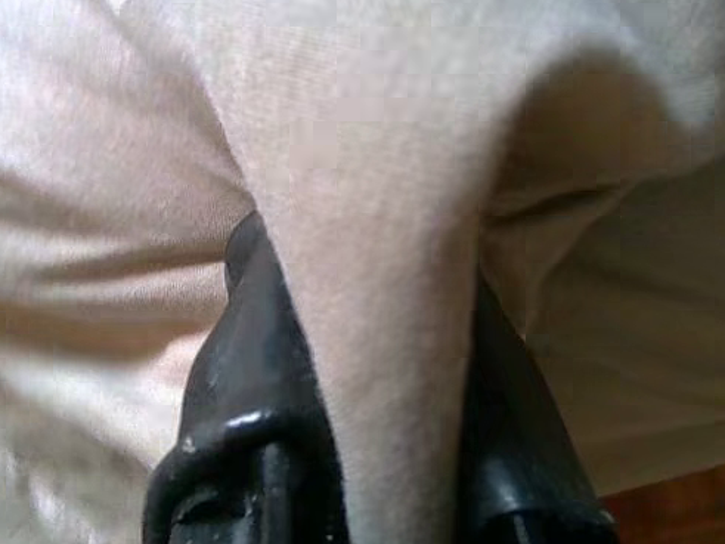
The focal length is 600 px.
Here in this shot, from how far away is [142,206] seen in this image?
93mm

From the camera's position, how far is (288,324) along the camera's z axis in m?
0.058

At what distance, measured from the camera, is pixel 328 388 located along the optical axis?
5.7cm

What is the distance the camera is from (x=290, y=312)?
0.059 m

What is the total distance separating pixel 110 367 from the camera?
0.118 m

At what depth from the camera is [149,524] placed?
62 millimetres

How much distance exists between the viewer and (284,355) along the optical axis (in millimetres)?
58
